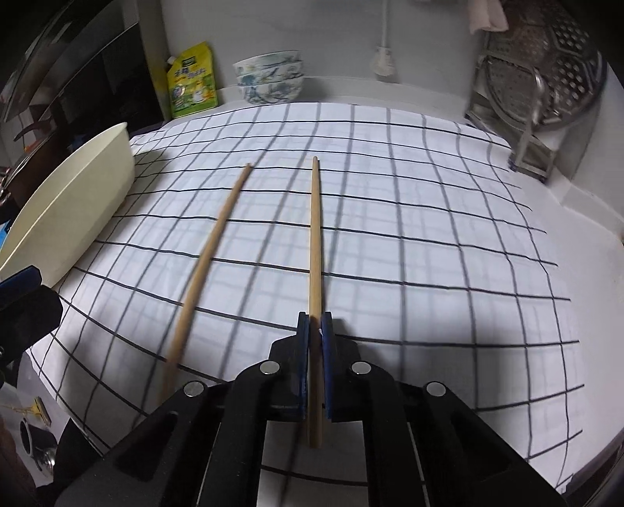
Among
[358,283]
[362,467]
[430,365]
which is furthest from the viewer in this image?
[358,283]

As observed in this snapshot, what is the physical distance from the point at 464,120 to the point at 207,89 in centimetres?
55.1

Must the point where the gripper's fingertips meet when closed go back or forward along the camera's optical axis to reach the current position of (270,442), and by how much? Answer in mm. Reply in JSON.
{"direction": "back", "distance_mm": 37}

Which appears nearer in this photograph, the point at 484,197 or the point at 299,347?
the point at 299,347

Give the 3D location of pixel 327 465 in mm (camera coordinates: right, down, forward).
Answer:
(7, 94, 85)

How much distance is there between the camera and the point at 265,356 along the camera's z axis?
121mm

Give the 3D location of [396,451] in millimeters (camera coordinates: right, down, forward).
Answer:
(20, 45, 43)

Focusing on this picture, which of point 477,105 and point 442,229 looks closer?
point 442,229

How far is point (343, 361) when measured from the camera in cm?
8.5

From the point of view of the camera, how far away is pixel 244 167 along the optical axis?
22.9 centimetres

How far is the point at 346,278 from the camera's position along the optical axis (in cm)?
14.7

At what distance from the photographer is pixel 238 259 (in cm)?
16.0

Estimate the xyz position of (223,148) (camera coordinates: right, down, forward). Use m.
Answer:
(-0.114, -0.150, 0.265)

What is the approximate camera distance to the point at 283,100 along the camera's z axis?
0.330 meters

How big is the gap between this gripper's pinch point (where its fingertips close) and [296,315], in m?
0.015

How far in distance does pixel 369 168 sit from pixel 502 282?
0.160 metres

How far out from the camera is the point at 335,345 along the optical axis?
0.305ft

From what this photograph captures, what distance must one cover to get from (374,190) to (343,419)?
0.592 ft

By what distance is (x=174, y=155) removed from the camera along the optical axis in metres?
0.278

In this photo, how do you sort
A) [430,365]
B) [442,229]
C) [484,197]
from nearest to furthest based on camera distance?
[430,365] < [442,229] < [484,197]

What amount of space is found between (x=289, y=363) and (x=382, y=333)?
0.064 m

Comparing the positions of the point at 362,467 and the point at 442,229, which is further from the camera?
the point at 442,229

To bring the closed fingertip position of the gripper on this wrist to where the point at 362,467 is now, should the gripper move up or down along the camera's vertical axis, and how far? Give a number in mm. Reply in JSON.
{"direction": "down", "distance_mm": 60}

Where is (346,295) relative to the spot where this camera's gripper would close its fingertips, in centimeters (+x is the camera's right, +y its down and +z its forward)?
(1.9, -1.9, 1.1)

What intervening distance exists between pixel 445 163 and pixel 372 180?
0.343 feet

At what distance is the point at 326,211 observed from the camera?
18.3cm

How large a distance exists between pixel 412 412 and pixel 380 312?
72mm
